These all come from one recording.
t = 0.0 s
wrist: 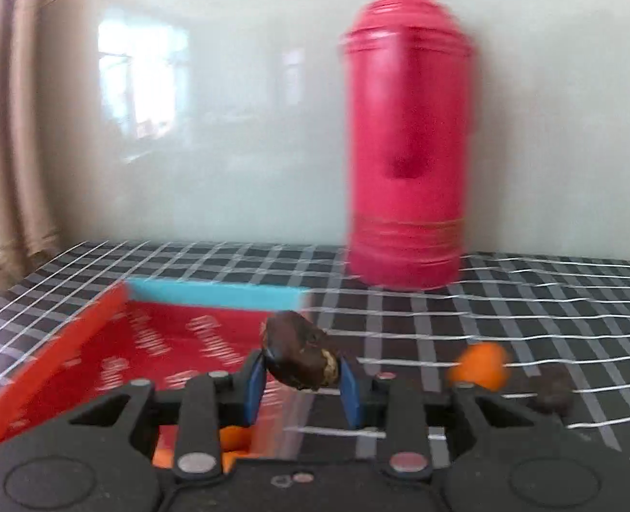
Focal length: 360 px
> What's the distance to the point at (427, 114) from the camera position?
About 31 centimeters.
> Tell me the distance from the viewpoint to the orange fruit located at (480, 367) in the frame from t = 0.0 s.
About 21 centimeters.
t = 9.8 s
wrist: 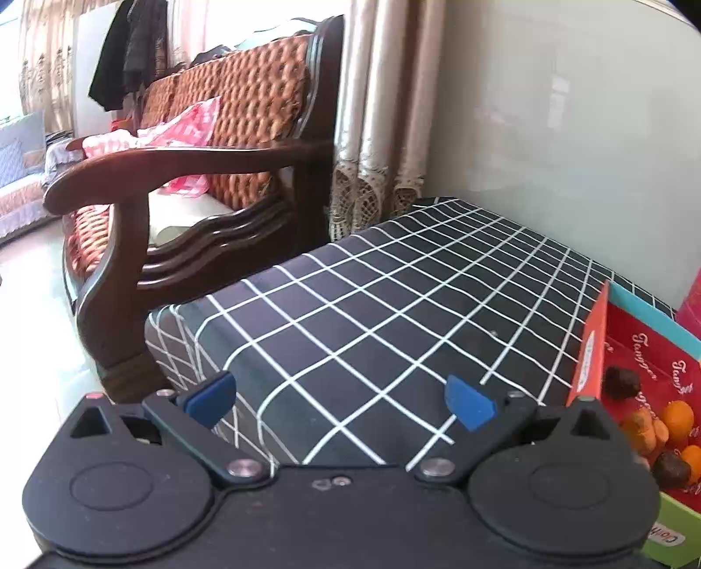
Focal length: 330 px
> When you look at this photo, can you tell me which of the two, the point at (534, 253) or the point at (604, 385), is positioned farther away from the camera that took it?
The point at (534, 253).
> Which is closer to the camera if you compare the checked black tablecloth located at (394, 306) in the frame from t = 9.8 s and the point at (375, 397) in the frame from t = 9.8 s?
The point at (375, 397) in the frame from t = 9.8 s.
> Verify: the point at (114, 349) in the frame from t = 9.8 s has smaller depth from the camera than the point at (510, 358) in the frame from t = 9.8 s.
No.
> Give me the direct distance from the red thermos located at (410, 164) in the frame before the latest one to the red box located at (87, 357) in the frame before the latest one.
About 33 centimeters.
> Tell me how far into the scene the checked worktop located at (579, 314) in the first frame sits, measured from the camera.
About 31 centimeters.
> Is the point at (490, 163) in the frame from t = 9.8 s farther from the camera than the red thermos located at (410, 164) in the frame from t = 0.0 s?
Yes.
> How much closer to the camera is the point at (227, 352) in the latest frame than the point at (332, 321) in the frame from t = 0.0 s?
11 centimeters.
